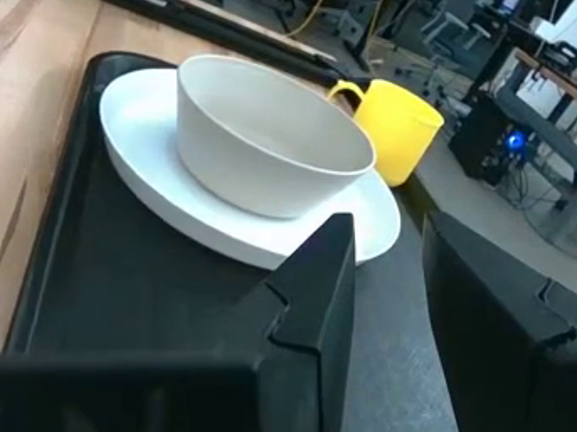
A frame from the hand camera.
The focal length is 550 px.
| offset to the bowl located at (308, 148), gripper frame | Left by 4.6cm, down by 11.8cm, forward by 36.7cm. |
